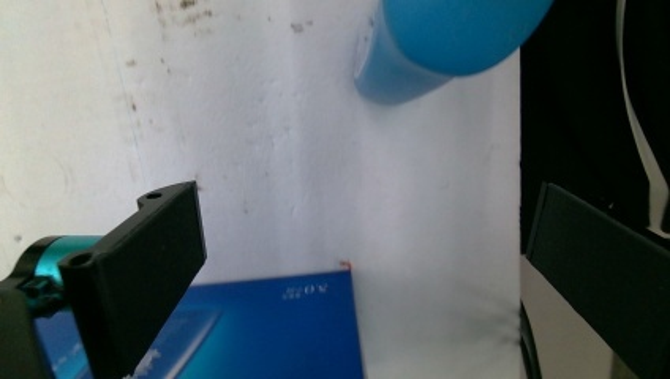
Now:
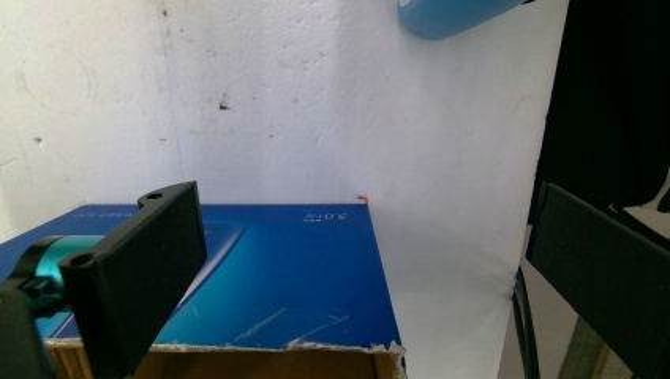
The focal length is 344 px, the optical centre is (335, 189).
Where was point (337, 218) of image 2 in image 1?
[317, 291]
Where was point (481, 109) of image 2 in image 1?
[452, 163]
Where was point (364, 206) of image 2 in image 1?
[346, 272]
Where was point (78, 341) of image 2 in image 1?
out of view
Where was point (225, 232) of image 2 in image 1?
[200, 320]
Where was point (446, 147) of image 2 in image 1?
[423, 204]
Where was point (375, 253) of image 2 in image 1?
[352, 331]
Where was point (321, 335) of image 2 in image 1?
out of view
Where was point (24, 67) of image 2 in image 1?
[4, 170]
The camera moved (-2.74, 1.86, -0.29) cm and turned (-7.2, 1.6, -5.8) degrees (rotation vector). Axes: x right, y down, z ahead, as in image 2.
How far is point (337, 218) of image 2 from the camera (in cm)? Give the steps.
Same point in image 1: (317, 291)
Lens distortion: small
Without the rotation = (317, 291) rotated by (7.2, -1.6, 5.8) degrees = (300, 243)
Parallax in x = 300 - 337 = -37 px
Pixels from centre = 300 - 335 = -35 px
Depth = (focal length * move right - pixels from centre * move ahead) / parallax = (344 * (-2.74) - (-35) * (-0.29)) / (-37) = (-942.56 - 10.15) / (-37) = -952.71 / (-37) = 25.7 cm
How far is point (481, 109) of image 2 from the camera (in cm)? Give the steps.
Same point in image 1: (452, 163)
Lens distortion: small
Without the rotation = (452, 163) rotated by (7.2, -1.6, 5.8) degrees = (447, 131)
Parallax in x = 447 - 481 = -34 px
Pixels from centre = 447 - 335 = 112 px
Depth = (focal length * move right - pixels from centre * move ahead) / parallax = (344 * (-2.74) - 112 * (-0.29)) / (-34) = (-942.56 - (-32.48)) / (-34) = -910.08 / (-34) = 26.8 cm
